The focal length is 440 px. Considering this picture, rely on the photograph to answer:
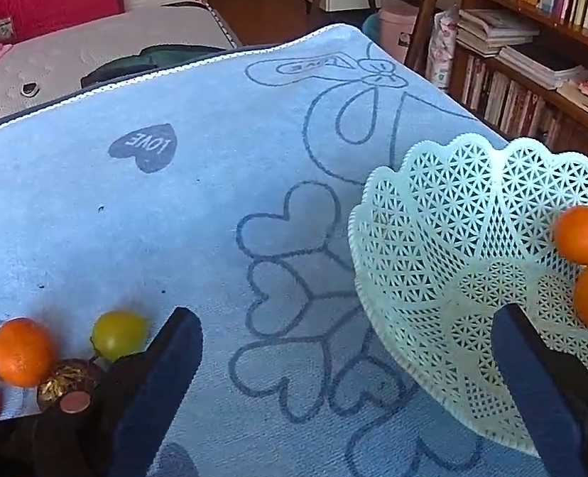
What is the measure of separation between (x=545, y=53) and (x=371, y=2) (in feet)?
5.054

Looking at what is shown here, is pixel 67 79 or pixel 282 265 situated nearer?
pixel 282 265

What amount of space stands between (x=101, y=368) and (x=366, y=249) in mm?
148

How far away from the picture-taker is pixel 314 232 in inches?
10.96

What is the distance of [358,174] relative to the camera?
315 millimetres

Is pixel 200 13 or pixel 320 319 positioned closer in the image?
pixel 320 319

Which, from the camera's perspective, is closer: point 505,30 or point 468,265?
point 468,265

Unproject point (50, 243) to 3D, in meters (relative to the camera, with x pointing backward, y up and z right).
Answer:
(-0.281, -0.007, -0.176)

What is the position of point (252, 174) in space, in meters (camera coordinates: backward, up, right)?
(-0.320, 0.047, -0.031)

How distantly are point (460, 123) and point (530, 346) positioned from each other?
0.319 meters

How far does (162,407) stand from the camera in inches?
3.70

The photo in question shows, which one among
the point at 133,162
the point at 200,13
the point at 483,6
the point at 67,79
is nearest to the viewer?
the point at 133,162

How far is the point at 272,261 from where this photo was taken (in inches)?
10.42

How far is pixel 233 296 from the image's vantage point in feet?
0.812

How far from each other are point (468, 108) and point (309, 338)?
5.981 ft

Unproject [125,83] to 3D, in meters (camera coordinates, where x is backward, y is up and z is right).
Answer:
(-0.461, 0.174, -0.201)

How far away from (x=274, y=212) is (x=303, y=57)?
10.36 inches

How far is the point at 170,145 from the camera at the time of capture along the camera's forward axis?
14.04 inches

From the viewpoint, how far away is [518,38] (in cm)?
140.1

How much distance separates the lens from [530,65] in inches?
51.63

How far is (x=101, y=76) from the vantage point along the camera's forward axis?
0.887 metres

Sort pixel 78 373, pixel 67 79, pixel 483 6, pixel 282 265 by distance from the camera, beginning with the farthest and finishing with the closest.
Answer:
pixel 483 6
pixel 67 79
pixel 282 265
pixel 78 373

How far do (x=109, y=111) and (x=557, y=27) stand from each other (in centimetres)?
137.7
